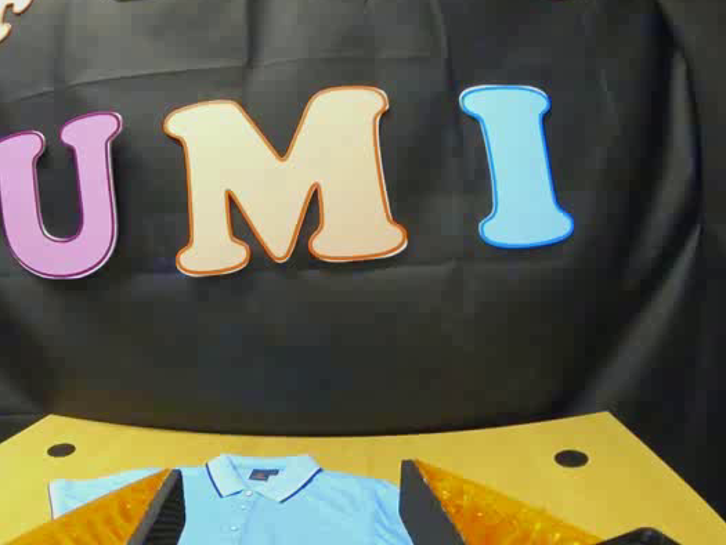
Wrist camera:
(1) Is it point (298, 296) or point (209, 530) that's farther from the camera?
Solution: Point (298, 296).
(2) Need depth of point (224, 143) from the camera. (Unit: cm)
Solution: 63.2 centimeters.
(3) Roughly how far is point (158, 53) from point (570, 58) in the actual scene in cm?
Solution: 74.4 centimeters.
(4) How far away does point (303, 370) sit from the point where this was shot in cm?
Solution: 67.9 centimeters.
(5) depth of point (187, 4)
(Unit: cm)
Solution: 60.5 centimeters.
(6) Checking: how far is point (158, 53) from my camera right now in cm?
Solution: 60.6 centimeters.
(7) what depth is point (570, 58) at
(Unit: cm)
Solution: 68.3 centimeters.
